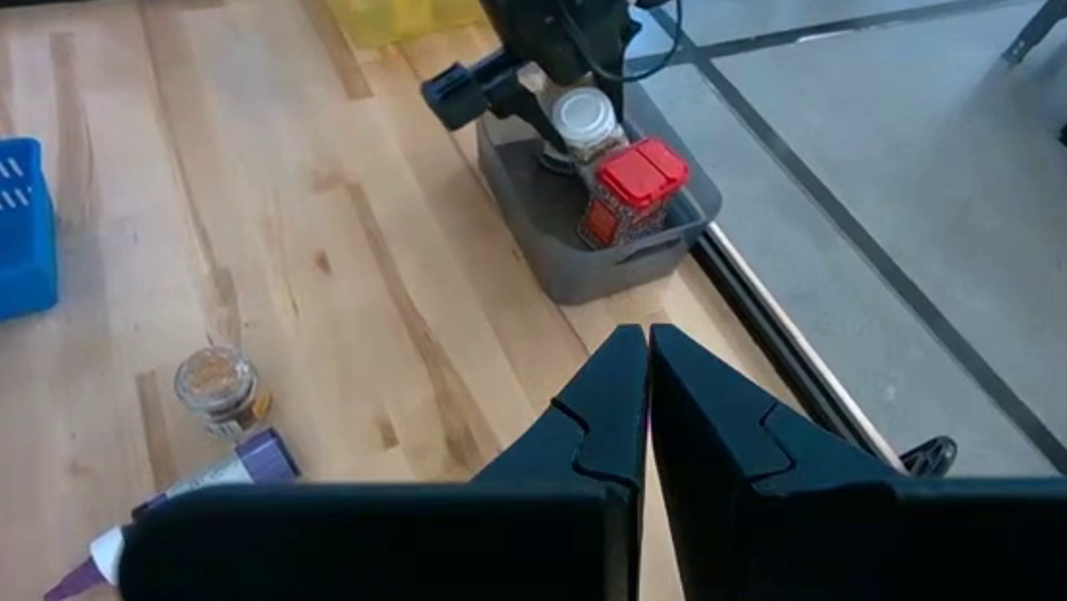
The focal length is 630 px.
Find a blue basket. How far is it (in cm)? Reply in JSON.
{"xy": [22, 276], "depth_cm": 36.7}
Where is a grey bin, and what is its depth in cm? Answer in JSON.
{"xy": [584, 274], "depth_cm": 44.5}
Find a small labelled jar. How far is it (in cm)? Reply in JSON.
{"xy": [220, 391], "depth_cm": 34.3}
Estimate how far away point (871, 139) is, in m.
2.15
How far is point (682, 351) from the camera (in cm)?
9.3
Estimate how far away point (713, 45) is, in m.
2.30
